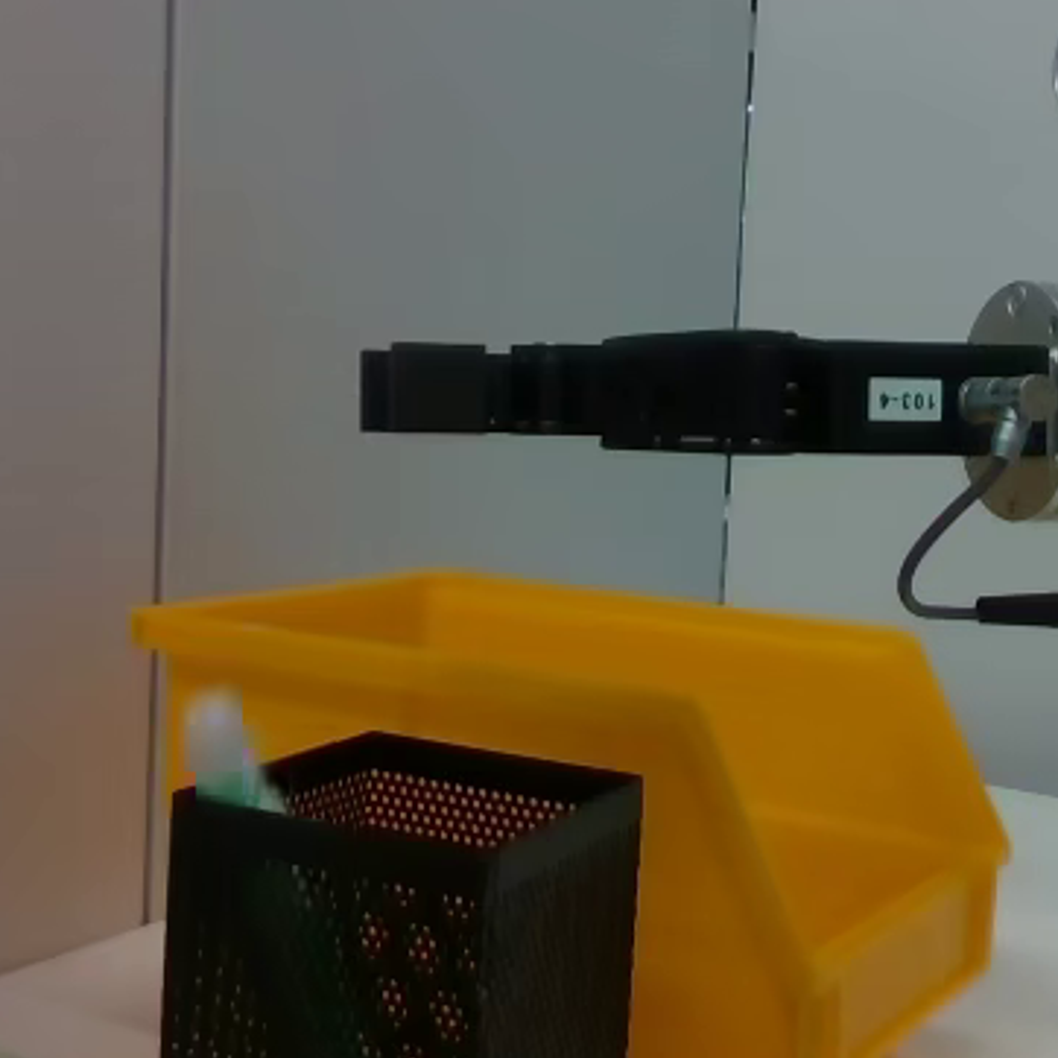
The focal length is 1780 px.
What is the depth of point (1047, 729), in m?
0.919
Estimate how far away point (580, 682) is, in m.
0.433
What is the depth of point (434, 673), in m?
0.453
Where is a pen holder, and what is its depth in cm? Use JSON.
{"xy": [401, 957], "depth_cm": 33.1}
